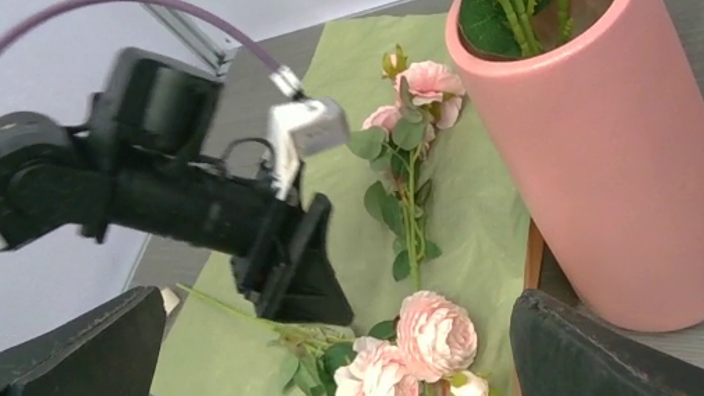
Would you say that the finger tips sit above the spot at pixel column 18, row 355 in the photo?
yes
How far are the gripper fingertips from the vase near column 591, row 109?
0.169 meters
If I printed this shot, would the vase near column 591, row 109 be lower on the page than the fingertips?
no
